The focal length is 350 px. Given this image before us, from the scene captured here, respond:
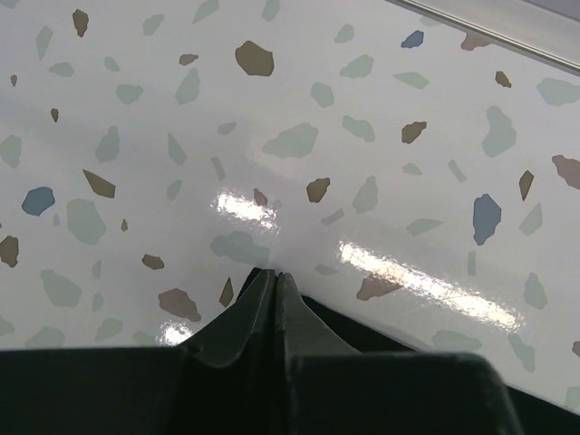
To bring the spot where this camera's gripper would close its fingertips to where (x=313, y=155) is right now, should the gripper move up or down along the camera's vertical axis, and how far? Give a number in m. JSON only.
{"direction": "up", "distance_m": 0.053}

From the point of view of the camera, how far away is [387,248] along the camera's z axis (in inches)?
6.05

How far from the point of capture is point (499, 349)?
0.495ft

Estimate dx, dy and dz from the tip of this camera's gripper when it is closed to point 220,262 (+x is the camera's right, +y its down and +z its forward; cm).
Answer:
(-2.5, -0.6, 0.8)

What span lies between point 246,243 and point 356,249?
4.9 centimetres

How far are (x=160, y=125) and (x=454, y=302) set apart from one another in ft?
0.50

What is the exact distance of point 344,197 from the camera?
0.15 meters

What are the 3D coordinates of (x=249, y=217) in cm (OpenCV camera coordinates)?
(-2.0, -0.1, 15.6)

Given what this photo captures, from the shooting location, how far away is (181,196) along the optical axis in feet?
0.52

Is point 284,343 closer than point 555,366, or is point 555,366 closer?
point 284,343

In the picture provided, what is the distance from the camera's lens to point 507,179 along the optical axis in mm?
152

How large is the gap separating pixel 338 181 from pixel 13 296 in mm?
156

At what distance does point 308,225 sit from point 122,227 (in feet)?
0.27

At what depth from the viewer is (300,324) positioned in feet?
0.29

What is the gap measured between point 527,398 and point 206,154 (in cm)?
17.6

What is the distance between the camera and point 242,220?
0.513 ft

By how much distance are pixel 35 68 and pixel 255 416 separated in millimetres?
181

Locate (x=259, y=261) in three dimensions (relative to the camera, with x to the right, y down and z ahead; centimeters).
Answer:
(-1.6, 1.8, 15.6)

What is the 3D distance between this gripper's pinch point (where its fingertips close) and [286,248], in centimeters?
1.5

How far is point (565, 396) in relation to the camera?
15.0 cm

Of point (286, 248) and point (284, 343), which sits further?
point (286, 248)

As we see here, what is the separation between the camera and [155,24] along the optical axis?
0.523ft

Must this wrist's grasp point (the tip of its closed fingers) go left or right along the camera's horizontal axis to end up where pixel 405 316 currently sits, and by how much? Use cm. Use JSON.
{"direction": "right", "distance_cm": 5.6}

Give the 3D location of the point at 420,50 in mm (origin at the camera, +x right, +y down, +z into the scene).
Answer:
(55, -75, 155)

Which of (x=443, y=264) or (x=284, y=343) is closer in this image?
(x=284, y=343)
